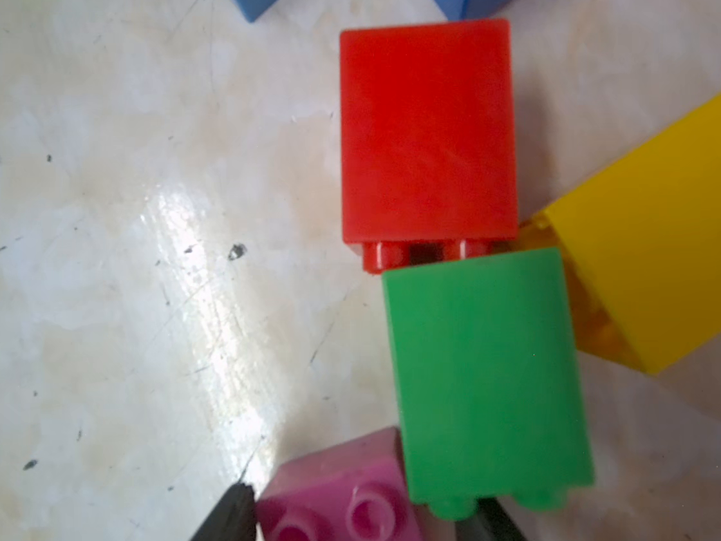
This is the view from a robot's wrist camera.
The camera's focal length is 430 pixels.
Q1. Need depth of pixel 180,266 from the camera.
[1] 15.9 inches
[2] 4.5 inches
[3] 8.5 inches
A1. 2

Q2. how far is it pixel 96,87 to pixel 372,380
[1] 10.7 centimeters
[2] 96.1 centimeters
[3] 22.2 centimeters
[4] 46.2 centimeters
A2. 1

